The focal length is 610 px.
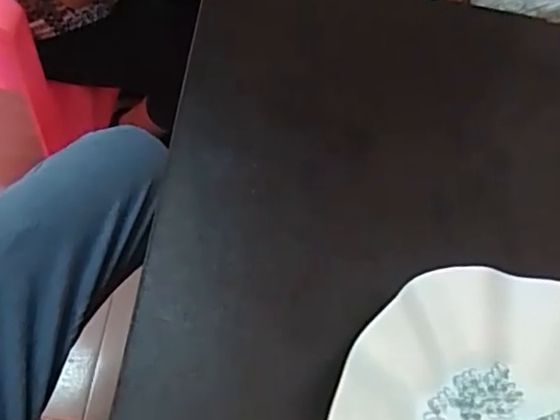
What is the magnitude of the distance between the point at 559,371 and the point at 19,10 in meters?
0.62

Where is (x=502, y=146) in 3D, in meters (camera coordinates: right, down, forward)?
(0.141, -0.042, 0.405)

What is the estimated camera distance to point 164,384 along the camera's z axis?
29.7 centimetres

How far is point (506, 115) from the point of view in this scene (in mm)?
418

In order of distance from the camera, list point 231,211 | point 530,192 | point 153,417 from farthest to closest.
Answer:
point 530,192 → point 231,211 → point 153,417

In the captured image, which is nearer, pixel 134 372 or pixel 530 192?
pixel 134 372

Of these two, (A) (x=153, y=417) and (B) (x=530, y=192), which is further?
(B) (x=530, y=192)

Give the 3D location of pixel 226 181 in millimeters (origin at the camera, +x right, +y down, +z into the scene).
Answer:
(-32, -17, 351)

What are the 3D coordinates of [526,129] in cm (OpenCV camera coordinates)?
(16.1, -5.5, 41.7)

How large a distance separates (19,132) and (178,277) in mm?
847

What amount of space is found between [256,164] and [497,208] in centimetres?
14.4

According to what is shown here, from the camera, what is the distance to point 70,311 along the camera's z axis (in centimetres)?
49.9

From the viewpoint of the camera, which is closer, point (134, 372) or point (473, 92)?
point (134, 372)

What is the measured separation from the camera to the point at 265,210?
34.7 centimetres

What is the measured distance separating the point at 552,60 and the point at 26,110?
844 millimetres

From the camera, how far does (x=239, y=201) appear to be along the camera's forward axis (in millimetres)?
347

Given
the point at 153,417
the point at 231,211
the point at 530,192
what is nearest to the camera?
the point at 153,417

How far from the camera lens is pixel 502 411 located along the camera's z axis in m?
0.32

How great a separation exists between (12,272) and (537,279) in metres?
0.36

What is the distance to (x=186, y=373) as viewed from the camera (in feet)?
0.99

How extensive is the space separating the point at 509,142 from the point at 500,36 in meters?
0.10

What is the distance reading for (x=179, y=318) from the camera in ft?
1.03

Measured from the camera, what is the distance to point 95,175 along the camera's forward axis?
1.734 feet
